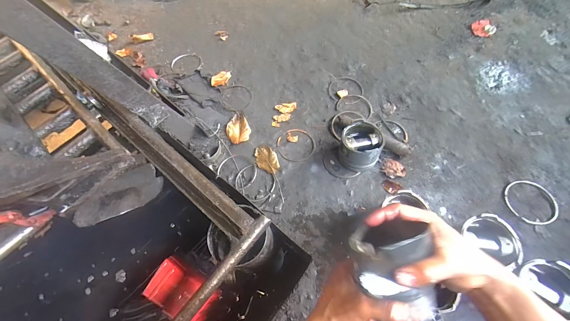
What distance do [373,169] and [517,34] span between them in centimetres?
66.9

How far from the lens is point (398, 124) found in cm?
66.3

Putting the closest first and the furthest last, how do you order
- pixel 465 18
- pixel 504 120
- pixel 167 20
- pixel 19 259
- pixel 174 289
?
1. pixel 174 289
2. pixel 19 259
3. pixel 504 120
4. pixel 465 18
5. pixel 167 20

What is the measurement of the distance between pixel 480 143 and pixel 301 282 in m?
0.554

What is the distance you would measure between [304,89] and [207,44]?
0.385 metres

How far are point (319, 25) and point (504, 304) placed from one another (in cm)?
85.4

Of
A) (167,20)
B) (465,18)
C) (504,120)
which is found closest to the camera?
(504,120)

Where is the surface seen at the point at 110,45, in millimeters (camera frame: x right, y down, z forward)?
(-611, -400, 861)

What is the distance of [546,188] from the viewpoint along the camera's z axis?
549 mm

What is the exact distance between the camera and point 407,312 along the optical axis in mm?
268

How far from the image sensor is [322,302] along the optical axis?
313mm

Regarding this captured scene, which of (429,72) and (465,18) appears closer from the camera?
(429,72)

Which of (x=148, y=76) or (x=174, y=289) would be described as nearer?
(x=174, y=289)

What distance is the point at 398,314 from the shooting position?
26.4 centimetres

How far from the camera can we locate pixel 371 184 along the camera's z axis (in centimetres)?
58.2

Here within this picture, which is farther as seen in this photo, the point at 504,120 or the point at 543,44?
the point at 543,44

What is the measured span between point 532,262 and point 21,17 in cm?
83.8

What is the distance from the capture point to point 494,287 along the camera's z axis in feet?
0.893

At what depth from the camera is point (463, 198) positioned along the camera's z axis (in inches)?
21.96

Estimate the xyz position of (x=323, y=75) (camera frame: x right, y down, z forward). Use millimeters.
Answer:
(120, -263, 758)

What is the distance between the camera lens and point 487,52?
75.1 centimetres

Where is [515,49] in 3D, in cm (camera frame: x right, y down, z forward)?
(70.0, -33.7, 74.8)

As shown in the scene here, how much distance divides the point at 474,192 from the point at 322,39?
2.028ft
